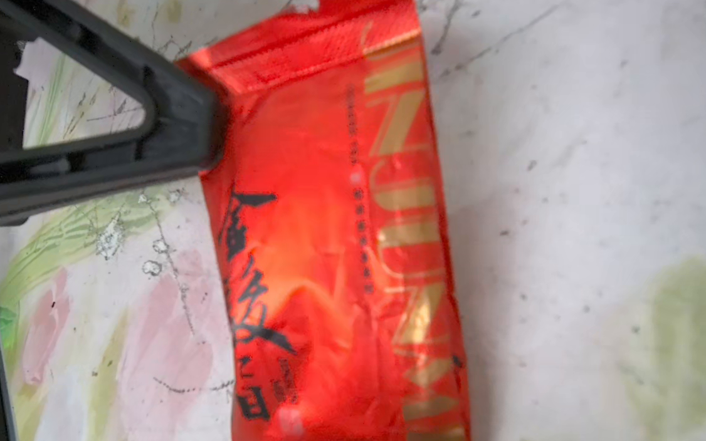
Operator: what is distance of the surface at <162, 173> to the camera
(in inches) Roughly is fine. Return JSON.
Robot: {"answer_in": 4}
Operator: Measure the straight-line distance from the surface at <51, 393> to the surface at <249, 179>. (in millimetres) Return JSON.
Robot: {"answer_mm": 198}
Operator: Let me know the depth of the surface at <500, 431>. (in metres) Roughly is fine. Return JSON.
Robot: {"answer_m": 0.08}
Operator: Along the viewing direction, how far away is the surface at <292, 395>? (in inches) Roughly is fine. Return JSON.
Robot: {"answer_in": 3}
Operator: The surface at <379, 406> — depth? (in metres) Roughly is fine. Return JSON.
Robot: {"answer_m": 0.07}
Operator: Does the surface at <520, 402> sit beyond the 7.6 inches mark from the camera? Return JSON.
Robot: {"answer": false}
